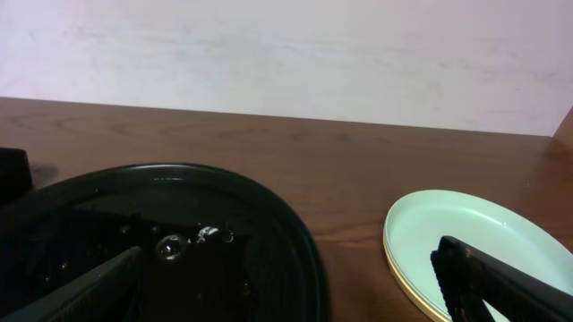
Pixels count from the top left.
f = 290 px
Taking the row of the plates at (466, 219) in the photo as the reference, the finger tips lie below it.
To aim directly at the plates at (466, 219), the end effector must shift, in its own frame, down.
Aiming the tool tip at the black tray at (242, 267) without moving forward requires 1.7 in left and 5.8 in down.
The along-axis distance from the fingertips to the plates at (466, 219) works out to 8.4 in.
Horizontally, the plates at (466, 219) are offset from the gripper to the right.
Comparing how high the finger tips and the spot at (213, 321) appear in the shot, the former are higher.
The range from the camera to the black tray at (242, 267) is 11.3 in.
